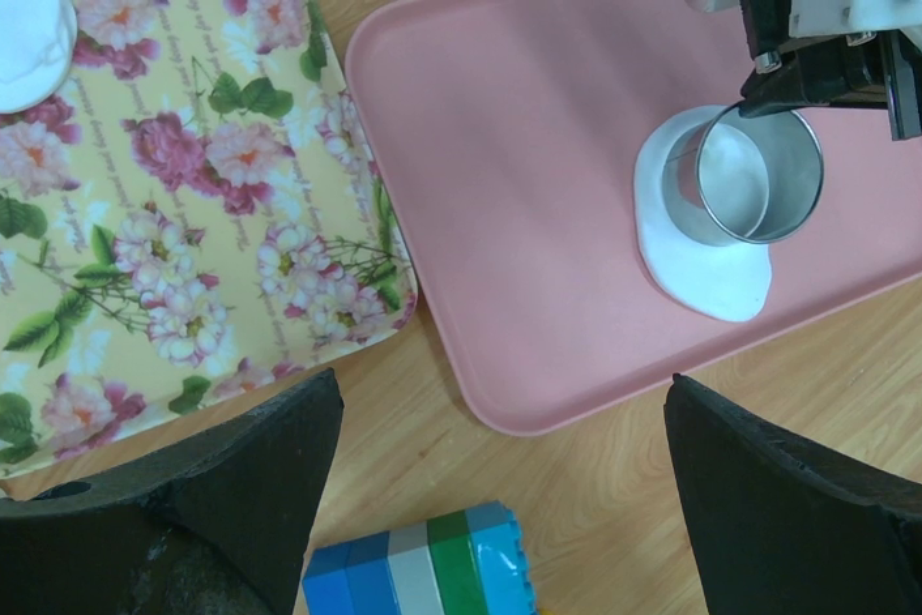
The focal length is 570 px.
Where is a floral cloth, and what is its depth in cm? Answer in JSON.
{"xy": [176, 260], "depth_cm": 26.3}
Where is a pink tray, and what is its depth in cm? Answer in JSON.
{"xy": [515, 92], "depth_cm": 28.8}
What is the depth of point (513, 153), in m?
0.288
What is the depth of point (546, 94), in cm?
29.0
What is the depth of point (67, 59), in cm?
24.7
